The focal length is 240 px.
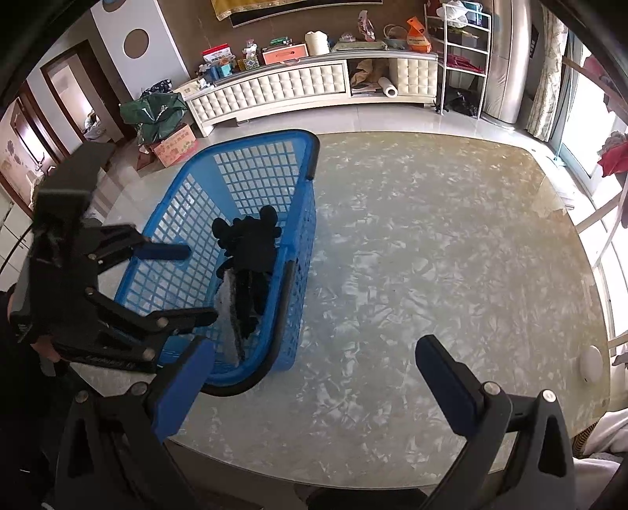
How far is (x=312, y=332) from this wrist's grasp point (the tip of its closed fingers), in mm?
156

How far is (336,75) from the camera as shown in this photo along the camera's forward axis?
111.3 centimetres

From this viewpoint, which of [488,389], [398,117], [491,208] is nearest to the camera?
[488,389]

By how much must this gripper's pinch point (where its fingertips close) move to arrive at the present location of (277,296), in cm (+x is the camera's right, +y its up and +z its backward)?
(-2.9, 1.6, -4.1)

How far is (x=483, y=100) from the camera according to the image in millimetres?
1029

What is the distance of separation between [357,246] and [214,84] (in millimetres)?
1590

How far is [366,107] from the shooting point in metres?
1.30

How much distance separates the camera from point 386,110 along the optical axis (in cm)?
125.6

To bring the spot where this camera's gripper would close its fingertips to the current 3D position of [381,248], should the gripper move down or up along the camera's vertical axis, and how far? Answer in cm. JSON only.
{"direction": "up", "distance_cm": 6.2}

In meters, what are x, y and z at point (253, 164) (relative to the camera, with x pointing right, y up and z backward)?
(-0.082, 0.136, -0.288)

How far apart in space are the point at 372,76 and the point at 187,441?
1.93 metres

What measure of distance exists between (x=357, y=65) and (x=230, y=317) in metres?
1.72

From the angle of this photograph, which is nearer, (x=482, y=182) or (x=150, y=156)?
(x=482, y=182)

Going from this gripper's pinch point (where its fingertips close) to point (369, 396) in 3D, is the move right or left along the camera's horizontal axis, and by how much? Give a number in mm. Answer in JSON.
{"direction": "right", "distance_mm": 57}

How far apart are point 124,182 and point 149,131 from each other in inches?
27.58

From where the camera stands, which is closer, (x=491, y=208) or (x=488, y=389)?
(x=488, y=389)

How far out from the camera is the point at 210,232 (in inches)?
12.17

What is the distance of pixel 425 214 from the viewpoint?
0.33m

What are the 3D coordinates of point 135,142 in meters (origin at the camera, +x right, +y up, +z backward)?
(-2.332, 1.611, -2.128)

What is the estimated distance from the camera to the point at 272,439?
224 mm

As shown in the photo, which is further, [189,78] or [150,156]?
[150,156]

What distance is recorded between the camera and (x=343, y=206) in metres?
0.36

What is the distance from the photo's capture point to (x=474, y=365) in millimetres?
221

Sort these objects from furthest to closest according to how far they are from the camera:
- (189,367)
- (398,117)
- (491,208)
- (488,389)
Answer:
(398,117), (491,208), (189,367), (488,389)

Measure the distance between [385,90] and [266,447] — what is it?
170.9 cm

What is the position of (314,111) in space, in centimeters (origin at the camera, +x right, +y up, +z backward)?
(-1.4, 103.8, -135.7)
